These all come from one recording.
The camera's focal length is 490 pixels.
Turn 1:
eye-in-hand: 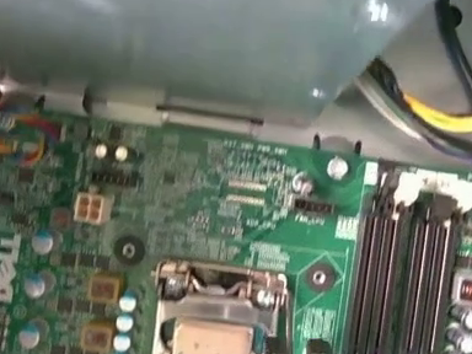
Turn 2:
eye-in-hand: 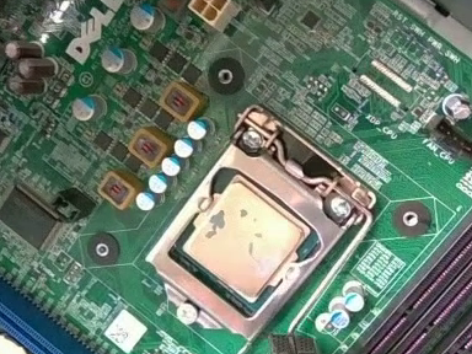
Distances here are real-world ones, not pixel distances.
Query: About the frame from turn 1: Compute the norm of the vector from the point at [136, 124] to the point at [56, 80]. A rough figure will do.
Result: It's about 3 centimetres.
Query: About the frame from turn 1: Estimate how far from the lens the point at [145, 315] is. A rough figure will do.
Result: The camera is 19 centimetres from the point at [145, 315].
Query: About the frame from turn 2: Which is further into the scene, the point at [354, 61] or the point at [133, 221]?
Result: The point at [133, 221] is further away.
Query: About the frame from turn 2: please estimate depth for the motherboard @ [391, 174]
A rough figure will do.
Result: 15 centimetres from the camera.
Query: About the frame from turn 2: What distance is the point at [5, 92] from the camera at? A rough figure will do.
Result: It's about 17 centimetres away.
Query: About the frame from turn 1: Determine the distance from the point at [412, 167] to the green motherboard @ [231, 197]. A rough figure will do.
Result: The distance is about 7 centimetres.
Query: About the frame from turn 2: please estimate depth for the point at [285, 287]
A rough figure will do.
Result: Maybe 16 centimetres.
